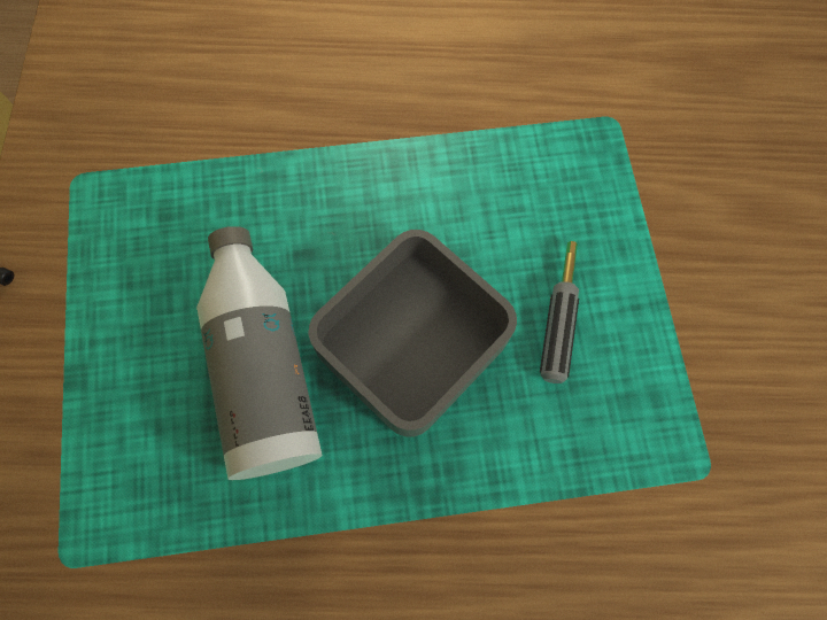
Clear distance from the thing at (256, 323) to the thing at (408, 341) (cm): 1.0 centimetres
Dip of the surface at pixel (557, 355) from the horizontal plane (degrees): 7 deg
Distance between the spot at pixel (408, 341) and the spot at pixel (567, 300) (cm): 12.1 centimetres
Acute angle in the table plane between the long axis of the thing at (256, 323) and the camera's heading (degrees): 18 deg
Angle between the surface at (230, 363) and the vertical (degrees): 70 deg
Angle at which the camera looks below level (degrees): 72 deg
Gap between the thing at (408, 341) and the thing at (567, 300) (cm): 2.5 centimetres
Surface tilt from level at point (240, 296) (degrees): 9 deg
